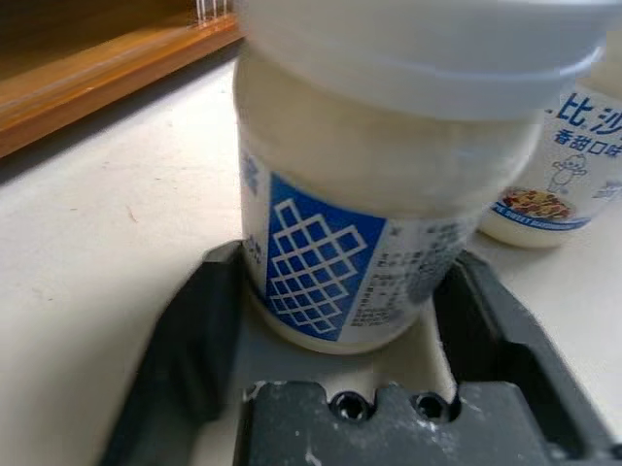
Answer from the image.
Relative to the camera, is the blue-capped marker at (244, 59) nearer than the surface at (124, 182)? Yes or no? I can't find the blue-capped marker in this picture.
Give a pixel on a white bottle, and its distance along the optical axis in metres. (390, 195), 0.061 m
